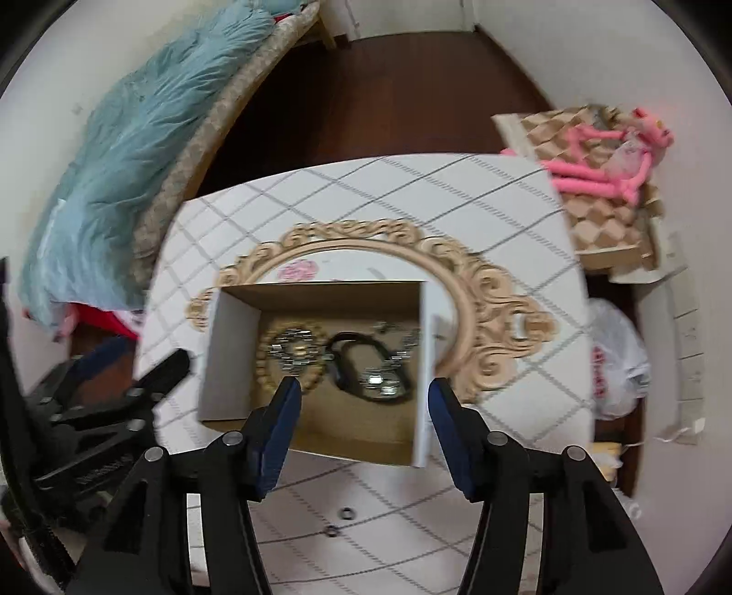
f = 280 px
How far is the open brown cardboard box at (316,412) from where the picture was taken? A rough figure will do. Approximately 241 millimeters.
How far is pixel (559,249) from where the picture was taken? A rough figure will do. Approximately 230 millimeters.
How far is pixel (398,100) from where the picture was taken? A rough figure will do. Approximately 989 millimeters.
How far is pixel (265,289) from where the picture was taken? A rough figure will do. Approximately 219 millimeters.
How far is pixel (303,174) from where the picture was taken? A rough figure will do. Approximately 336 millimeters.
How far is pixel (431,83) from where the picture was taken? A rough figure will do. Approximately 992 millimeters.
